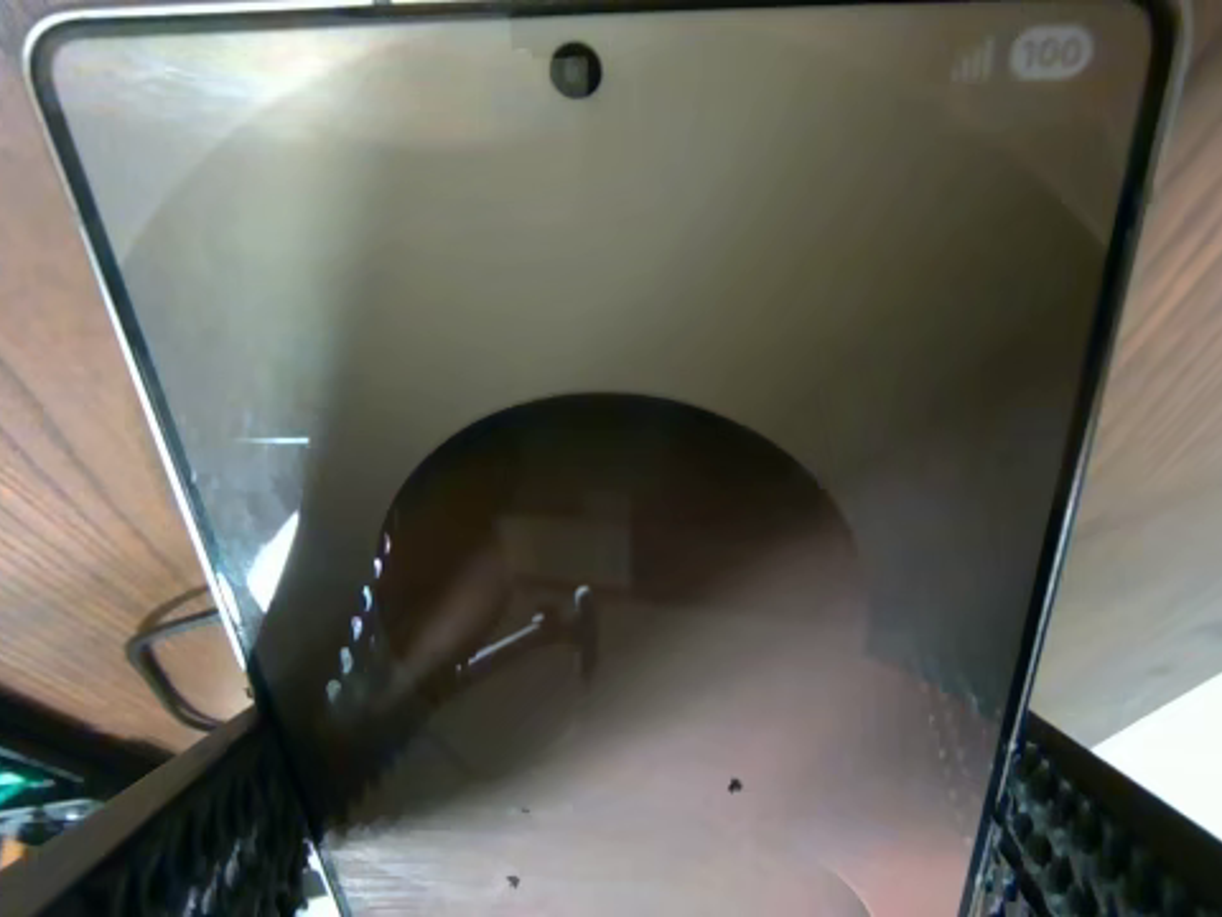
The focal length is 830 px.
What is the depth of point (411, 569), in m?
0.077
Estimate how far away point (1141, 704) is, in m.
0.723
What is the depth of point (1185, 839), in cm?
6.4
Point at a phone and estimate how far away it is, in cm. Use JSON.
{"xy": [617, 289], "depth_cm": 6.6}
